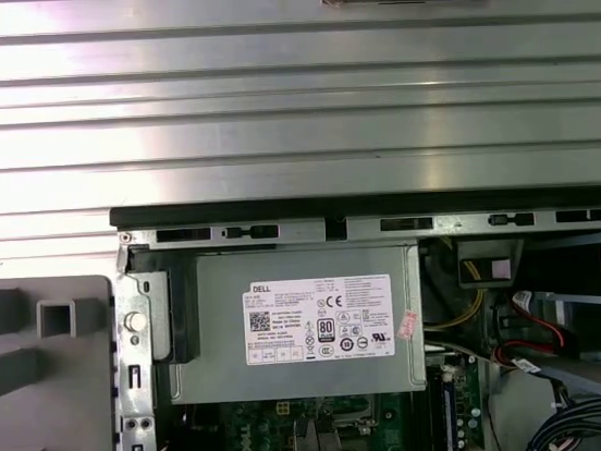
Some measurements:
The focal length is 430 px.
the labelled power supply seen at [302, 328] long side ... 13.0 cm
width across the labelled power supply seen at [302, 328] ... 7.7 cm
the labelled power supply seen at [302, 328] range from camera ... 22.4 cm
the fixture seen at [19, 372] z distance from camera ... 34.5 cm
line length the fixture seen at [19, 372] to the labelled power supply seen at [302, 328] ... 26.2 cm
